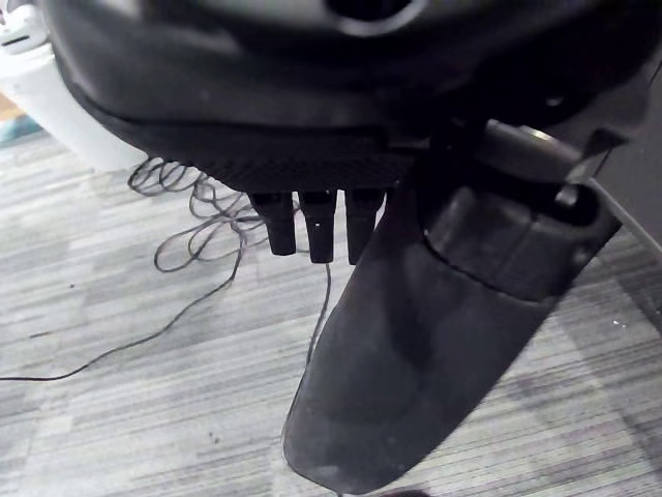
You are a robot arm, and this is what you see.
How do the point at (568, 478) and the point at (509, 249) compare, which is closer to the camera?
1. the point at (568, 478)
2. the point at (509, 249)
2
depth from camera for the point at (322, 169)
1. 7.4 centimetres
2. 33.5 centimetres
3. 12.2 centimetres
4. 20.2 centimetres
1
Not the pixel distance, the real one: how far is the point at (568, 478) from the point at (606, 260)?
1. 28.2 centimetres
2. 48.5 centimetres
2
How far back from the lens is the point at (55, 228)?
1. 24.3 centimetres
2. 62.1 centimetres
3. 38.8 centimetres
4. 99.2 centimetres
4
